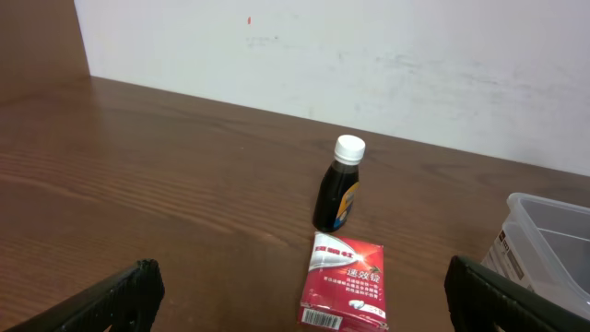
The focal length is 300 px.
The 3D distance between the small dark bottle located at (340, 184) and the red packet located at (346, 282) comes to 104mm.
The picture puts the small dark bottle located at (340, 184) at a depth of 320mm.
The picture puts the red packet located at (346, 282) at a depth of 252mm.
